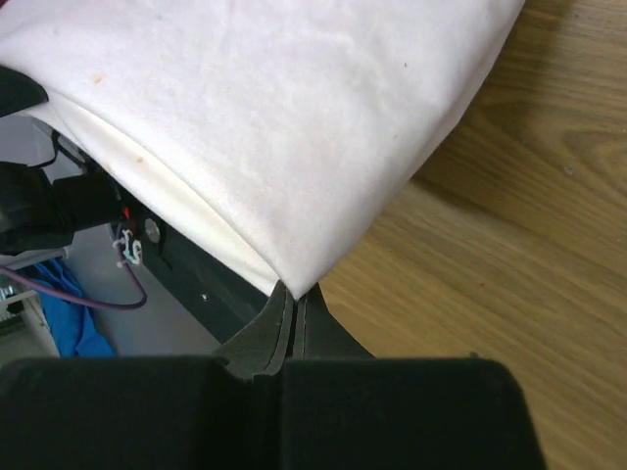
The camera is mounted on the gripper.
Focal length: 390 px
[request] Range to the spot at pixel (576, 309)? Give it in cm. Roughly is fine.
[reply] 18 cm
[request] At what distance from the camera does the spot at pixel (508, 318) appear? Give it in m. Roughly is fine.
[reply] 0.20 m
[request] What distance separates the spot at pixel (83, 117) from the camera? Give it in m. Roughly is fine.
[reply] 0.19 m
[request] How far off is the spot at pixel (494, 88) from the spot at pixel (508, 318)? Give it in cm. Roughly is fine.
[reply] 12 cm
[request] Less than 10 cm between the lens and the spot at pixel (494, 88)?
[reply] no
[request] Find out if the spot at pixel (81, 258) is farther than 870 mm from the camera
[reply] no
